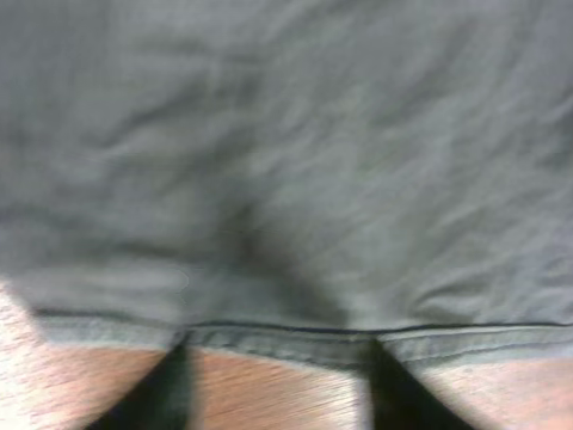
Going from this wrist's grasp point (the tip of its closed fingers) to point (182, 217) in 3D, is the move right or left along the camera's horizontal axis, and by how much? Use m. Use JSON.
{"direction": "left", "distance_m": 0.023}

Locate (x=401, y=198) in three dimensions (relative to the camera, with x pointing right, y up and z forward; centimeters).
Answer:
(3.0, 0.4, 10.3)

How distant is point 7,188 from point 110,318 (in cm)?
4.1

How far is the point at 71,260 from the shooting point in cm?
9.1

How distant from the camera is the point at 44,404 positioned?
0.382 feet

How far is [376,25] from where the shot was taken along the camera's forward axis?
0.08 meters

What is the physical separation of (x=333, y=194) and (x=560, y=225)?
7.5 cm

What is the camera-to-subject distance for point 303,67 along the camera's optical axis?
8.2 cm

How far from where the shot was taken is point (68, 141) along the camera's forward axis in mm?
78

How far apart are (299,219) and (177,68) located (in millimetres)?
45

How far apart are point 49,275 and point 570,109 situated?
0.14m

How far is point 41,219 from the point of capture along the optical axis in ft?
0.28

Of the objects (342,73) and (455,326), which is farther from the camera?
(455,326)

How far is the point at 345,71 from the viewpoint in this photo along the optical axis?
8.4 cm

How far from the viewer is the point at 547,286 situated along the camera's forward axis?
5.21 inches

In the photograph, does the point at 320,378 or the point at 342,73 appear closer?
the point at 342,73

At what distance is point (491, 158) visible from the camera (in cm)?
10.3

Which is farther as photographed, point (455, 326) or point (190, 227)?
point (455, 326)

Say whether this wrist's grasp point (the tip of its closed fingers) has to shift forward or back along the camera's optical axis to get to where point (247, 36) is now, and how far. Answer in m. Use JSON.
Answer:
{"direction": "back", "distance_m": 0.019}

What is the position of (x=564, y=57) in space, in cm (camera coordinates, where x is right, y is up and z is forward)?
(6.8, 3.8, 9.5)

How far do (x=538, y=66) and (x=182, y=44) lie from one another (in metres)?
0.08

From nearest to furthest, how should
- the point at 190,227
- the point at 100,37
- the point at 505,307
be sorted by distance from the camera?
the point at 100,37, the point at 190,227, the point at 505,307

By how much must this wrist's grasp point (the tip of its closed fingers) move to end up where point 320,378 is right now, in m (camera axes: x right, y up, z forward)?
(0.015, -0.026, 0.047)

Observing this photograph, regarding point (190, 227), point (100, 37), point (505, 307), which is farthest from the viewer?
point (505, 307)

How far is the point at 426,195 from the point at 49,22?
0.09 meters

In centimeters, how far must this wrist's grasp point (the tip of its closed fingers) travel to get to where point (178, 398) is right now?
2.9

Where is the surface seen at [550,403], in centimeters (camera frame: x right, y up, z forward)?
(13.3, -9.5, 19.5)
